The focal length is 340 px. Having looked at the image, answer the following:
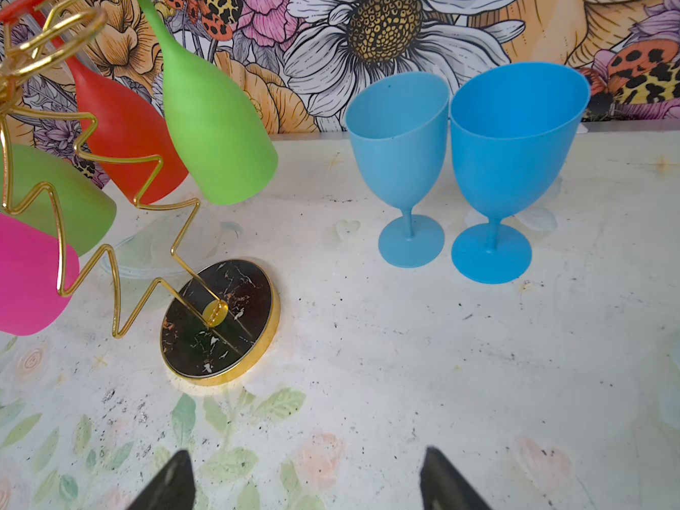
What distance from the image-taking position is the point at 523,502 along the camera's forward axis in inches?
10.10

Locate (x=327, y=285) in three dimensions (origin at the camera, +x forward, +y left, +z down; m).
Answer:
(0.408, 0.017, 0.036)

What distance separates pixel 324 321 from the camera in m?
0.381

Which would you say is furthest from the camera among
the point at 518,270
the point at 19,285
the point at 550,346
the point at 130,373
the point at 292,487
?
the point at 130,373

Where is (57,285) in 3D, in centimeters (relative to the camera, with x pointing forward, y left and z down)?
(25.4, 23.1, 2.3)

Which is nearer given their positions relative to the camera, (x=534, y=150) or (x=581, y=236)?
(x=534, y=150)

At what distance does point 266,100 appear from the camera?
617 millimetres

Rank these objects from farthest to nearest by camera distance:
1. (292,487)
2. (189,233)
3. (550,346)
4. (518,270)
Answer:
(189,233) → (518,270) → (550,346) → (292,487)

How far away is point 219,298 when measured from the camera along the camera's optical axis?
403mm

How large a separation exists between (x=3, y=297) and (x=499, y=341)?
40.8 cm

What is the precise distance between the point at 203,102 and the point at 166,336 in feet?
0.890

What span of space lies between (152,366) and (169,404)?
6.2cm

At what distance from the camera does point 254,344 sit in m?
0.362

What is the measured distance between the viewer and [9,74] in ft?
0.606

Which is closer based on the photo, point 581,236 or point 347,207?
point 581,236

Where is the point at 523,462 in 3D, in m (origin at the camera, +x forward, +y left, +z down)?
(0.271, -0.140, 0.149)

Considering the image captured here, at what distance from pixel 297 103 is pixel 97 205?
376mm

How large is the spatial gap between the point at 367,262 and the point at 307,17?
334 millimetres

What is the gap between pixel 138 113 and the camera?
0.308 meters

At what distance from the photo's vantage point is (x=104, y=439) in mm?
359

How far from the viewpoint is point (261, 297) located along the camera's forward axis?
396 mm

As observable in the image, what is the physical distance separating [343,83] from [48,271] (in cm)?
45.7

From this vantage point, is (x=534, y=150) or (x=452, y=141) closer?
(x=534, y=150)
